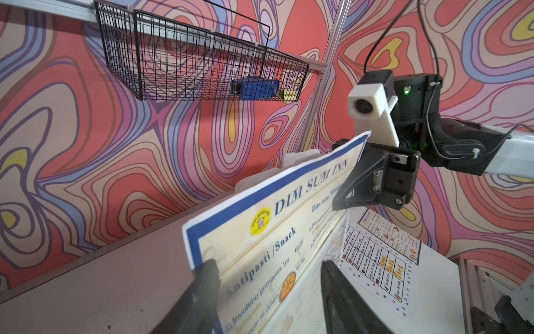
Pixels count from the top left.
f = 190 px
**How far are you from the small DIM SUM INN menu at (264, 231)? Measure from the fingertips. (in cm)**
2.0 centimetres

